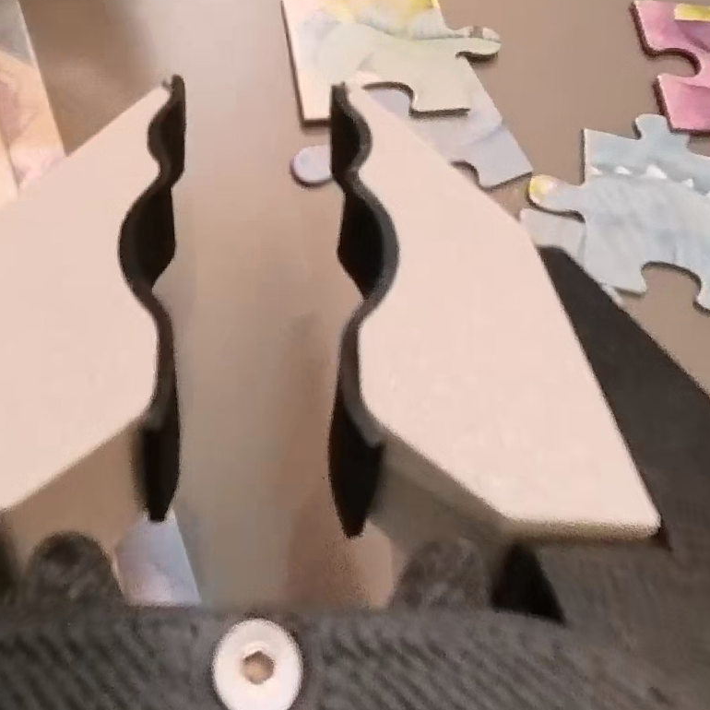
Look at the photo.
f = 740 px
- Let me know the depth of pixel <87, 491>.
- about 0.070 metres
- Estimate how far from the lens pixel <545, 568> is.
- about 0.069 metres
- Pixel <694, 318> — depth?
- about 0.207 metres
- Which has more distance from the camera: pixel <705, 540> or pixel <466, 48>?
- pixel <466, 48>
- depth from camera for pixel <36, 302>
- about 0.081 metres
